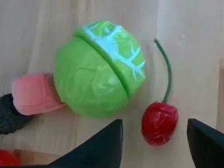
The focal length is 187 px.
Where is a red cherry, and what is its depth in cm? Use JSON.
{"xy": [159, 122], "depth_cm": 10.6}
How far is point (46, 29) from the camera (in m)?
0.139
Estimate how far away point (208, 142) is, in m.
0.079
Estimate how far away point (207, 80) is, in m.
0.122
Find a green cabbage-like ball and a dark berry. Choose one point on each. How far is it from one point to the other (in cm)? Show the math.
Green cabbage-like ball: pixel (100, 76), depth ≈ 9.3 cm
Dark berry: pixel (7, 114), depth ≈ 11.4 cm
Difference across the image ≈ 6.6 cm
Depth difference = 11.4 − 9.3 = 2.1 cm
Straight-line distance = √(difference across the image² + depth difference²) = √(6.6² + 2.1²) = 6.9 cm
